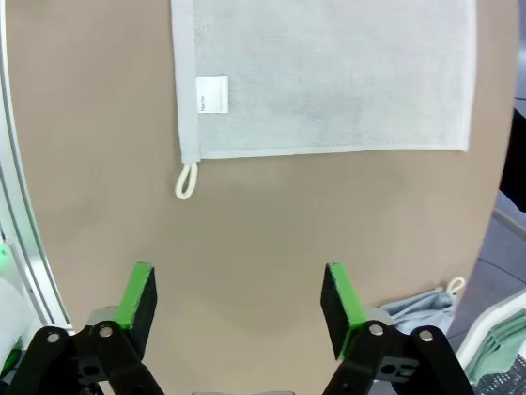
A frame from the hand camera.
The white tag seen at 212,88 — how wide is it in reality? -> ~2.6 cm
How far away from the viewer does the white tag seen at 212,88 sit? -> ~28.1 cm
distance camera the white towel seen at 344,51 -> ~28.6 cm
